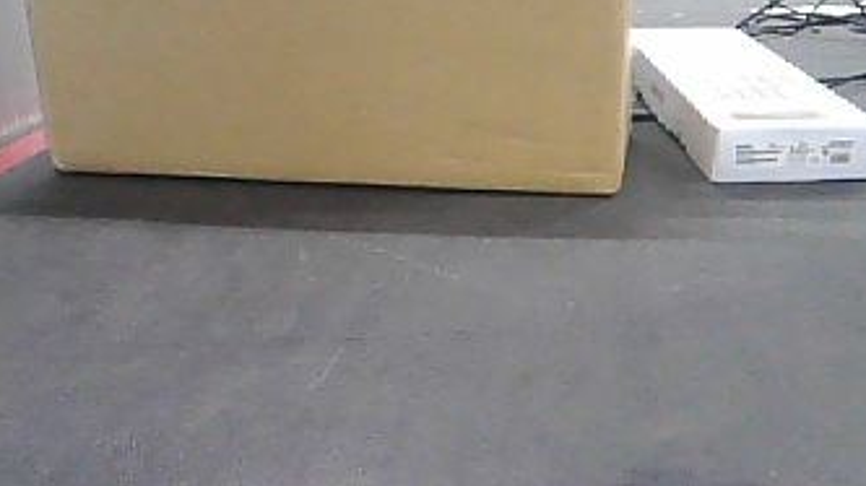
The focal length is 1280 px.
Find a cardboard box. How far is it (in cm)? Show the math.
Pixel: (328, 16)
Opposite edges: (32, 12), (625, 23)
Size in pixels = sqrt((625 - 32)^2 + (23 - 12)^2) = 593 px
True size: about 44.6 cm
Distance from the camera = focal length * true size / size in pixels = 1280 * 44.6 / 593 = 96.3 cm
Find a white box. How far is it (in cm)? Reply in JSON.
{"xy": [758, 105], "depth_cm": 110.4}
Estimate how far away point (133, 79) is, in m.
0.99
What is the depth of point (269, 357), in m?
0.68
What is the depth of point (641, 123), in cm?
126.5
